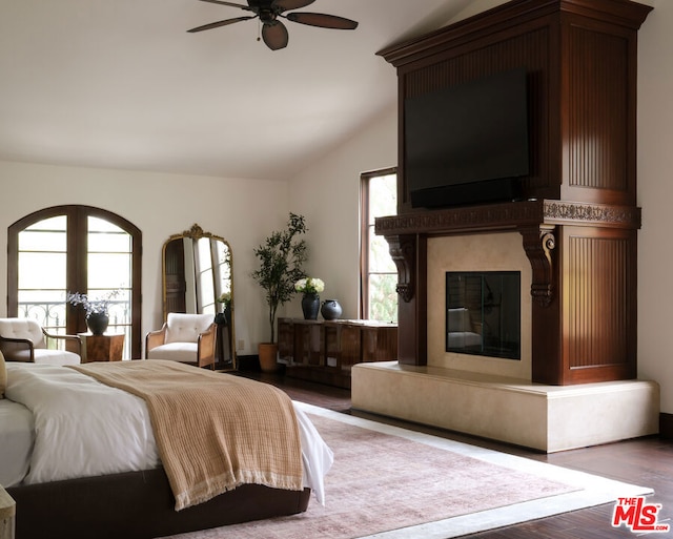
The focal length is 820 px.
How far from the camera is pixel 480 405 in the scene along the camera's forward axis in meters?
5.76

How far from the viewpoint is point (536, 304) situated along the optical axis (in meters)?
5.75

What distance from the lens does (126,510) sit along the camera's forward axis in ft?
11.1

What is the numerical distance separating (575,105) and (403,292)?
7.07 ft

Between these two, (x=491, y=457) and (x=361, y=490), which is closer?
(x=361, y=490)

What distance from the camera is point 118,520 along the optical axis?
337 centimetres

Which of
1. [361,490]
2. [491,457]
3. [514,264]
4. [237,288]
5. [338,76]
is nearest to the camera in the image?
[361,490]

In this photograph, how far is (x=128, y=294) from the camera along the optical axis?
9148 mm

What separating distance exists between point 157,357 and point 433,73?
12.9 ft

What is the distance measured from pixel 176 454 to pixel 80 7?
12.4ft

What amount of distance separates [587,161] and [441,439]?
220 centimetres

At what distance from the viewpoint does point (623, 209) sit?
5863 millimetres

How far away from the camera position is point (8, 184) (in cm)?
841

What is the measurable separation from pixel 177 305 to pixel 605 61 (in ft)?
17.9

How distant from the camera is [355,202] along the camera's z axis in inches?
352

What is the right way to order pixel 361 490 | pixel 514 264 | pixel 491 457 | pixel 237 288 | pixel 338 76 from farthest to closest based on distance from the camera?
pixel 237 288 > pixel 338 76 > pixel 514 264 > pixel 491 457 > pixel 361 490

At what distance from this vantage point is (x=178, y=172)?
9.47 m

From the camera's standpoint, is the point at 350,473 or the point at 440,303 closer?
the point at 350,473

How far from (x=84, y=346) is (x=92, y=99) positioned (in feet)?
8.27

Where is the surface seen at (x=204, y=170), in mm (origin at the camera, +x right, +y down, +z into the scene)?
(-1537, -1151, 9523)

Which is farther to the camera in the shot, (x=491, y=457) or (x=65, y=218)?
(x=65, y=218)

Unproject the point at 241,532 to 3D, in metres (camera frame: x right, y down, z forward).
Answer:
(-0.41, 1.14, 3.56)

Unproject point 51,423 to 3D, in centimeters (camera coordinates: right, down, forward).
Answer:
(-115, 62, 329)
